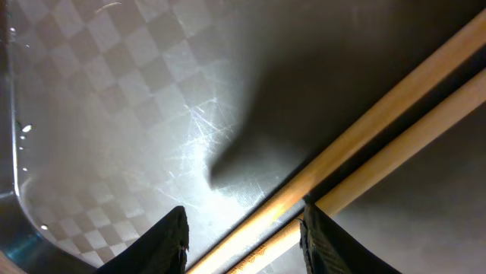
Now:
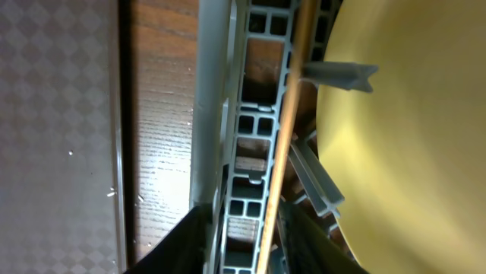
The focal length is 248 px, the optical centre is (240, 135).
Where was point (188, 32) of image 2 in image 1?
out of view
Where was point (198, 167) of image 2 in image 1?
moved
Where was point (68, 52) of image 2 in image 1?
out of view
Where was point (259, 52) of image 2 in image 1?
out of view
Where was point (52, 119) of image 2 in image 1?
out of view
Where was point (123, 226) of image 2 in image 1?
out of view
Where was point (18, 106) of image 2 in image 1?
out of view
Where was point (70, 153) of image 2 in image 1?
out of view
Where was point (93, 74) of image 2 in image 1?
out of view
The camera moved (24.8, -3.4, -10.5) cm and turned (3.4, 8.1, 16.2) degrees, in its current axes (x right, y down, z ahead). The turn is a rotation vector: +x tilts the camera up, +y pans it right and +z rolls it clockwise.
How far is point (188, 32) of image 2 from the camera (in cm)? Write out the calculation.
In image 1: out of view, so can't triangulate
Depth by eye ≈ 17.1 cm
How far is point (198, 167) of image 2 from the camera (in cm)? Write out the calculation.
In image 1: it moved, so can't triangulate
Depth by eye ≈ 9.1 cm
